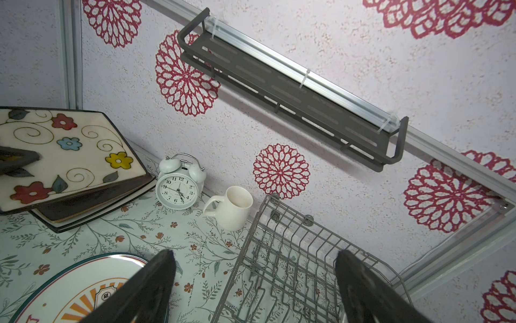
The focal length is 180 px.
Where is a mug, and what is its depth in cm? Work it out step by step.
Pixel: (232, 211)
Endpoints: (211, 197), (248, 215)
Span in pixels = √((248 − 211)² + (215 − 197)²) = 41 px
Actual span ≈ 10.9 cm
Depth = focal length × actual span ÷ span in pixels = 180 × 10.9 ÷ 41 = 47.9 cm
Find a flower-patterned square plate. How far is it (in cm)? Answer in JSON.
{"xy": [88, 159], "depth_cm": 37.9}
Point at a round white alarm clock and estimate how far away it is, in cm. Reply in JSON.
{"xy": [180, 185], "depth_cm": 45.5}
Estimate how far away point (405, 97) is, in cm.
39.0
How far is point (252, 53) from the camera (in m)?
0.410
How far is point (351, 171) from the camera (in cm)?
48.2
